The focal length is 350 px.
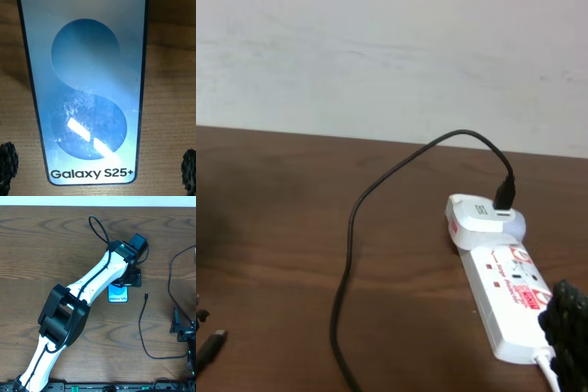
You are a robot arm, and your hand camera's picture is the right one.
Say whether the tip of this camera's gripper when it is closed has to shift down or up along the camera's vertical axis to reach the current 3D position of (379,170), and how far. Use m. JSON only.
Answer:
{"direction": "up", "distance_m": 0.072}

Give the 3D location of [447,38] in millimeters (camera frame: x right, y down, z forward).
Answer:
(80, -233, 528)

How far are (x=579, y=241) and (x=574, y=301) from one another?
37.8cm

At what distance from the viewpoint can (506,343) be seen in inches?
10.64

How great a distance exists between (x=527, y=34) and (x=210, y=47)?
1.556 ft

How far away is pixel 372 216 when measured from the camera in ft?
1.370

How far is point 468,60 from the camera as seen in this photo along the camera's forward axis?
545 millimetres

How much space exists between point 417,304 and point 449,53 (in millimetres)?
389

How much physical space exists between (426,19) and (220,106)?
13.84 inches

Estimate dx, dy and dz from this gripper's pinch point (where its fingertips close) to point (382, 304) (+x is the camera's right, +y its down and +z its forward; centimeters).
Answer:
(0.0, 5.9, 21.2)

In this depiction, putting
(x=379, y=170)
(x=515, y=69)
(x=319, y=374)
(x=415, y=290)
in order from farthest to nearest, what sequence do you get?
1. (x=515, y=69)
2. (x=379, y=170)
3. (x=415, y=290)
4. (x=319, y=374)

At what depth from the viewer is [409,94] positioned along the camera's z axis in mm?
566

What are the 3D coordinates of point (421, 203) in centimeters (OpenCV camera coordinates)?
(3.7, 0.9, 45.4)

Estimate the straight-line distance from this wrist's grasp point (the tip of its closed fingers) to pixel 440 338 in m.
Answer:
0.211

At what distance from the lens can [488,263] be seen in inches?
13.14

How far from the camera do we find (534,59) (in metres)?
0.551

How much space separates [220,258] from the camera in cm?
32.6

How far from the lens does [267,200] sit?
0.417 m

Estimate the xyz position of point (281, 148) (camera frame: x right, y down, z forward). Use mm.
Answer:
(-173, -74, 539)

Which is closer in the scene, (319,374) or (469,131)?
(319,374)

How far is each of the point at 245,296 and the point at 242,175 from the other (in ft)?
0.701

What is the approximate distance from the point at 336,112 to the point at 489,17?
0.266m

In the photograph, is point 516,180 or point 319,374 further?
point 516,180

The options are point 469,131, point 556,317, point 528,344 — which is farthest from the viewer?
point 469,131

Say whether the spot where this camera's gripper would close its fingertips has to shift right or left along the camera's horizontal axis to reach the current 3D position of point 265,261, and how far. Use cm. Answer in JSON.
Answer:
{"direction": "left", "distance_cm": 11.3}

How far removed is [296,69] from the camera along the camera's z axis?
53.6 cm

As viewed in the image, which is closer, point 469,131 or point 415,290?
point 415,290
